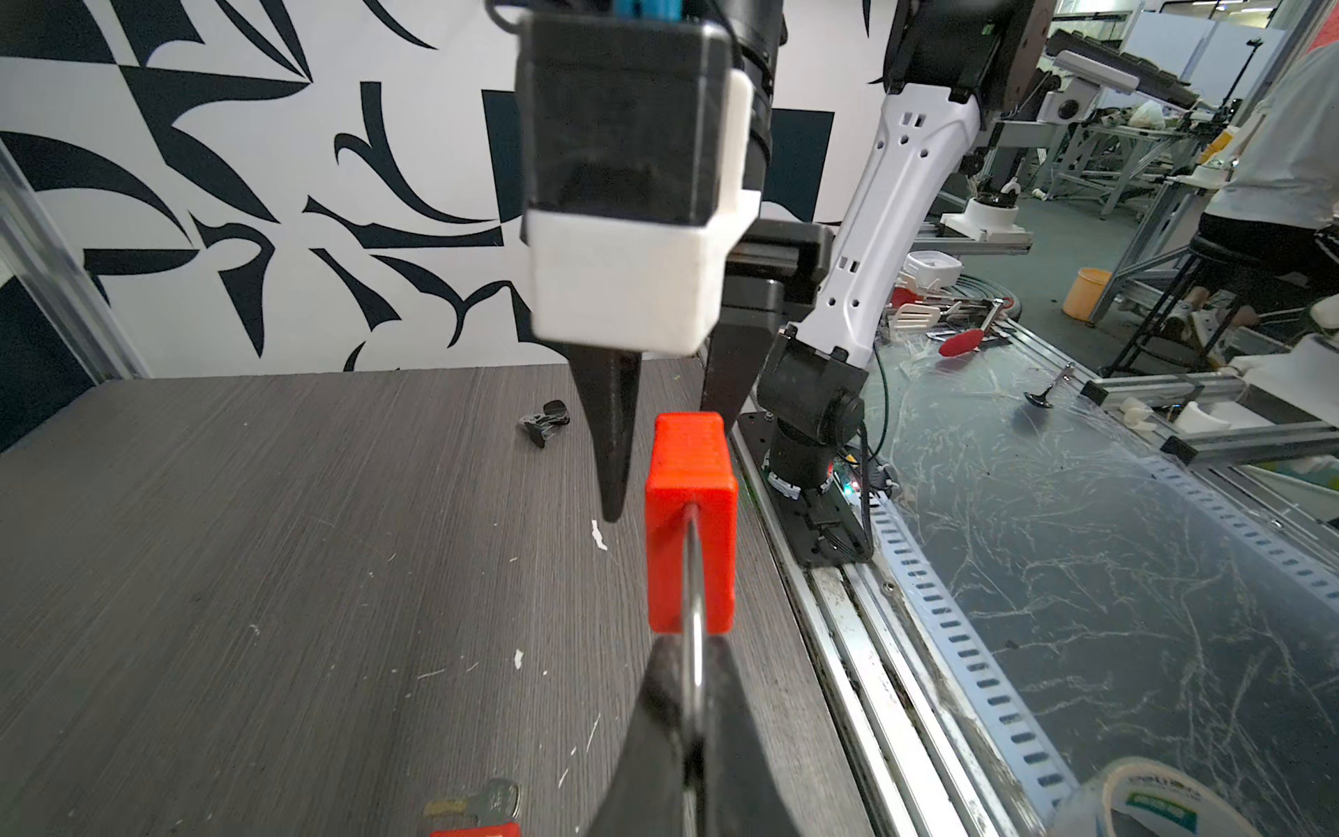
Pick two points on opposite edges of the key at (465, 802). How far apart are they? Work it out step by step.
Actual size ≈ 5.0 cm
Edge pixels: (429, 802), (519, 802)
Size in pixels = 519 - 429 = 90 px
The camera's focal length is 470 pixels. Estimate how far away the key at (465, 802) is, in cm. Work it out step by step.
Distance from the camera = focal length × actual size / size in pixels = 470 × 5.0 / 90 = 26.1 cm
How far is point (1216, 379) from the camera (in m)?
0.657
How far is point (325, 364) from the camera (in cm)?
64.5
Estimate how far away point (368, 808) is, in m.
0.263
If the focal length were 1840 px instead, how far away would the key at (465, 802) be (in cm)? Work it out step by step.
Distance from the camera = focal length × actual size / size in pixels = 1840 × 5.0 / 90 = 102.2 cm
